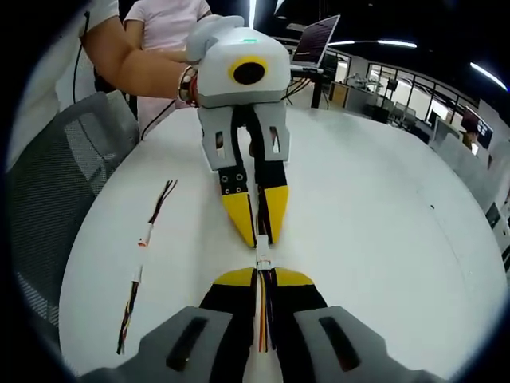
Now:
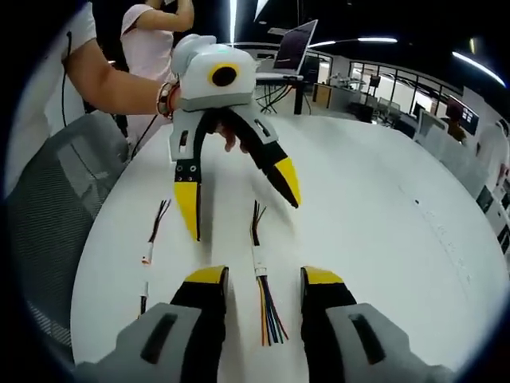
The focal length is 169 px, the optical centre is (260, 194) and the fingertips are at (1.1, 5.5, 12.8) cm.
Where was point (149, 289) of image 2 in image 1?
[142, 274]
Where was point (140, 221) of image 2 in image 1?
[142, 200]
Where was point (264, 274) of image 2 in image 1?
[268, 269]
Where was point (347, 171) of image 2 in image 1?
[364, 168]
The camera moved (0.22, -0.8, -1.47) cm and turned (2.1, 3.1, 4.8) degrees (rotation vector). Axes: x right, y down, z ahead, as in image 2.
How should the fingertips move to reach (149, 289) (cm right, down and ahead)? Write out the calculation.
Match in image 1: (142, 274)
Lens distortion: too large to triangulate
Depth by eye ≈ 12.2 cm
Right of the camera ≈ -11.2 cm
Down from the camera ≈ 9.6 cm
Offset = (right, down, depth) - fingertips = (-11.2, 9.6, 12.2) - (1.1, 5.5, 12.8) = (-12.3, 4.1, -0.6) cm
Between the fingers? no
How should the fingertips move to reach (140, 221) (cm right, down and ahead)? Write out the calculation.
Match in image 1: (142, 200)
Lens distortion: too large to triangulate
Depth by eye ≈ 18.7 cm
Right of the camera ≈ -16.4 cm
Down from the camera ≈ 3.7 cm
Offset = (right, down, depth) - fingertips = (-16.4, 3.7, 18.7) - (1.1, 5.5, 12.8) = (-17.5, -1.8, 5.9) cm
Between the fingers? no
